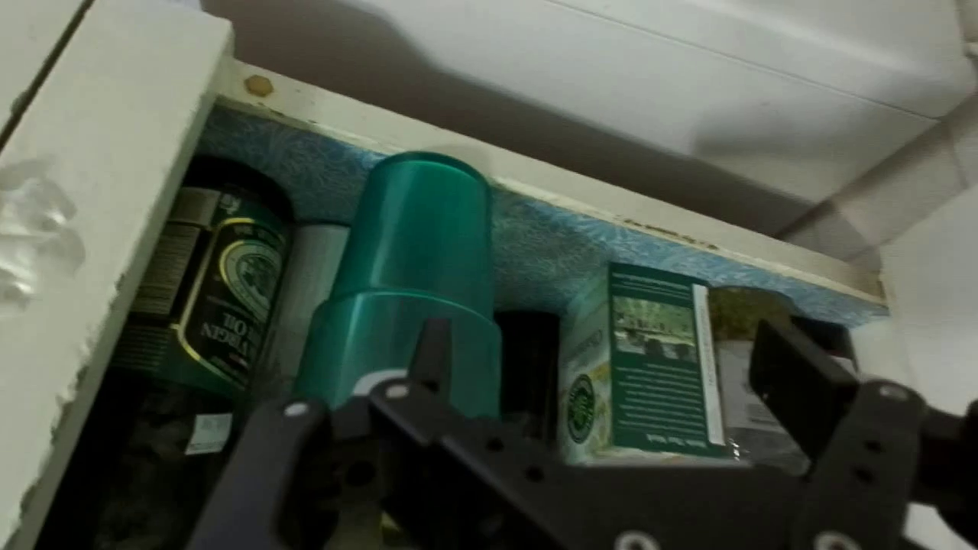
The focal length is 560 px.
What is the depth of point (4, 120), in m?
0.179
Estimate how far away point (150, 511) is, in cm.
21.3
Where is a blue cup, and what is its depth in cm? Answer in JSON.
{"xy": [428, 237], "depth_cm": 23.6}
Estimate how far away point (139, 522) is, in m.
0.211
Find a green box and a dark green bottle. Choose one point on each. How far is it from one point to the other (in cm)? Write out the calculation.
Green box: pixel (665, 374), depth ≈ 31.5 cm
Dark green bottle: pixel (246, 283), depth ≈ 25.8 cm
Offset across the image ≈ 21.6 cm
Depth offset = 31.5 - 25.8 = 5.7 cm
Straight-line distance = sqrt(offset across the image^2 + depth offset^2) = sqrt(21.6^2 + 5.7^2) = 22.3 cm
